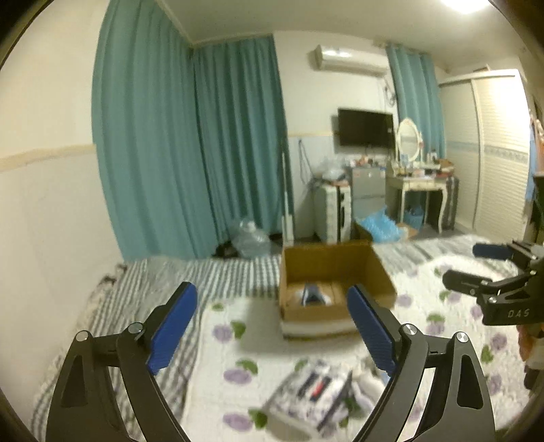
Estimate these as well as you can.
Is the surface at (373, 165) further back in the scene than the surface at (345, 245)? Write 1 for yes and 0 for no.
1
how much deeper in the frame is the surface at (108, 122) than the surface at (161, 357)
559 mm
How much distance separates the camera from the surface at (298, 307)?
321 mm
What distance is the surface at (240, 312) from the camera at?
424 mm
Checking: how far is the surface at (265, 186) from my camera right now?
2264 mm
So how far is the surface at (108, 122) from the surface at (345, 245)?
1037 mm
If I drew a straight line from the surface at (373, 165) to the surface at (240, 312), how long would it be?
1990 mm
